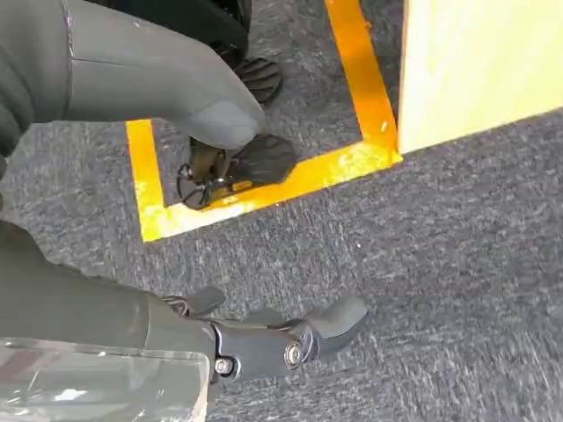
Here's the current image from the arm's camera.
The distance between the camera and pixel (398, 185) comes out to sixty-seven centimetres.
Of pixel (113, 149) and pixel (397, 270), the one nearer the lens is pixel (397, 270).
Pixel (248, 192) lies at roughly seventy-five centimetres from the camera.
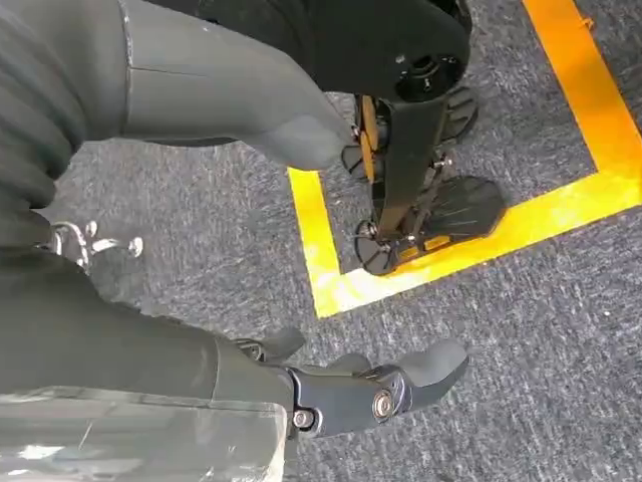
The distance between the camera and pixel (557, 110) comes out to sixty-two centimetres.
Of pixel (575, 322) and pixel (109, 272), the one nearer the lens is pixel (575, 322).
Pixel (335, 54) lies at roughly twenty-seven centimetres from the camera.
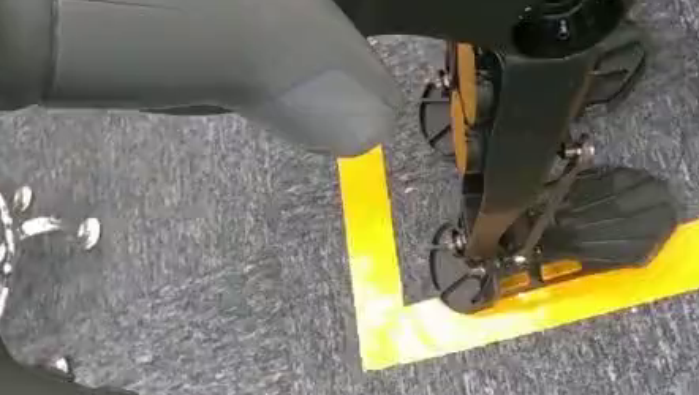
The distance between the camera and pixel (590, 282) comes out to sixty-four centimetres.
Of pixel (102, 272) and pixel (630, 56), the one nearer the lens is pixel (630, 56).
Pixel (472, 11) lies at roughly twenty-nine centimetres from the camera.
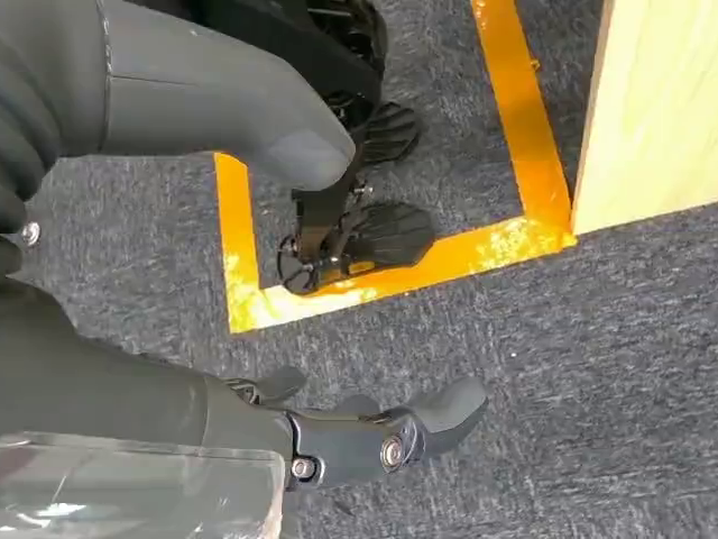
The distance between the camera and pixel (677, 256) comes out to sixty centimetres.
Of pixel (674, 505) and pixel (213, 289), the one nearer the lens is pixel (674, 505).
Pixel (329, 382) lies at roughly seventy-one centimetres from the camera.
